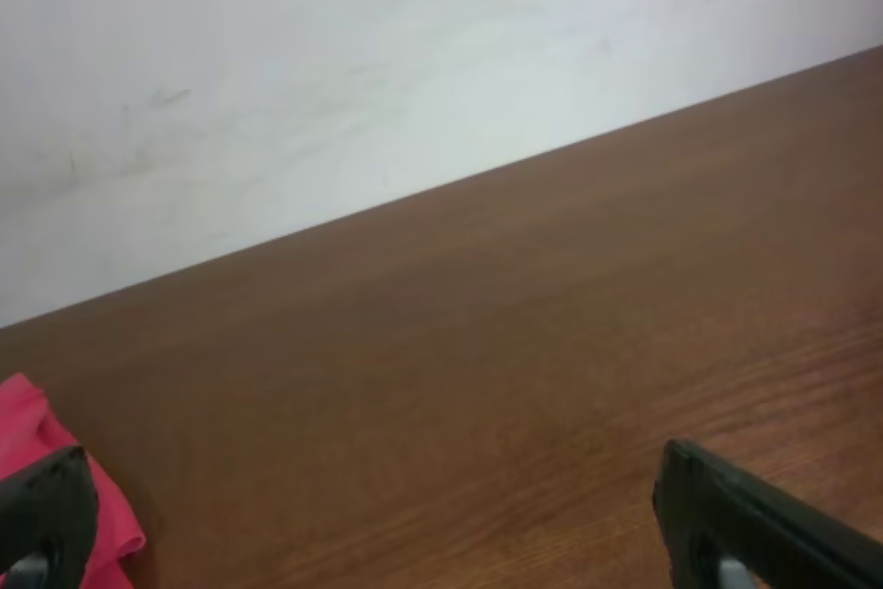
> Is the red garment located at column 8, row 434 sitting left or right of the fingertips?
left
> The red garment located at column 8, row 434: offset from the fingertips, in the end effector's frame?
0.235 meters left / 0.181 meters down / 0.208 meters forward
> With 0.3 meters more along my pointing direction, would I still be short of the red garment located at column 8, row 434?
nope
